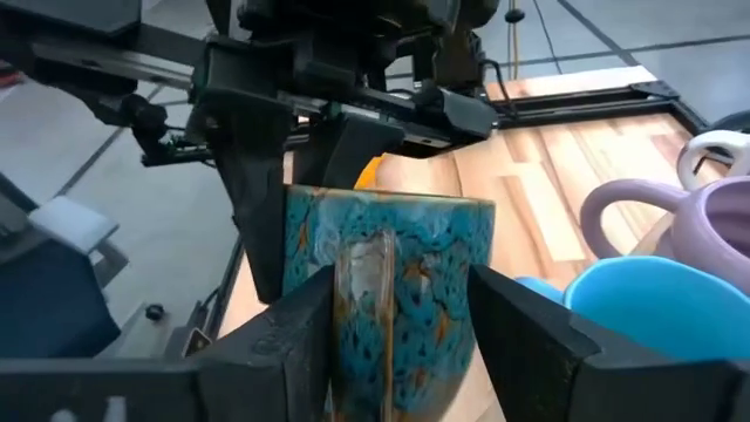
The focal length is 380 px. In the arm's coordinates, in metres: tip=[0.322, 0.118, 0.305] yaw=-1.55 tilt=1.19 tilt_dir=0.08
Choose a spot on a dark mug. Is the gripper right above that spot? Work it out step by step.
Dark mug: at (428, 276)
Where the gripper would land: (408, 276)
Gap right in the image ≈ 0.006 m
Gap up in the image ≈ -0.004 m
Image right, in the arm's axes = (cos(yaw), sin(yaw)) = (cos(-1.55), sin(-1.55)) = (0.021, -1.000)
Image up, in the arm's axes = (-sin(yaw), cos(yaw)) = (1.000, 0.021)
Move = gap right × image right + gap up × image up = 0.006 × (0.021, -1.000) + (-0.004) × (1.000, 0.021) = (-0.004, -0.006) m
Target = tip + move = (0.322, 0.118) + (-0.004, -0.006) = (0.318, 0.112) m
Distance to move = √((-0.004)² + (-0.006)²) = 0.007 m
Lined up (within 0.02 m)? 0.007 < 0.02, so yes
